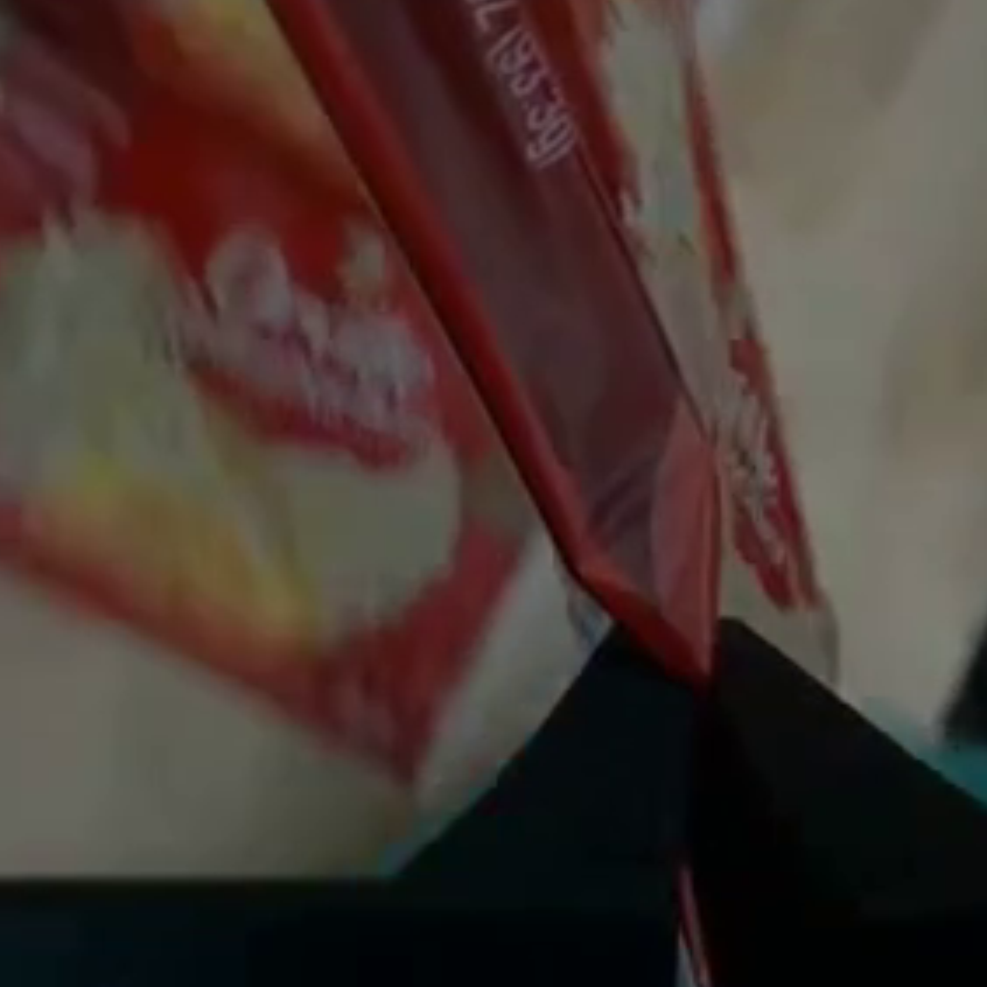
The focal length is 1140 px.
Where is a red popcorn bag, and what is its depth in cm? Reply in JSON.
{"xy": [117, 365], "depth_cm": 22.9}
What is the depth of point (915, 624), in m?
0.40
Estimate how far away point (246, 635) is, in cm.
24.7
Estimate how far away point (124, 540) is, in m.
0.23
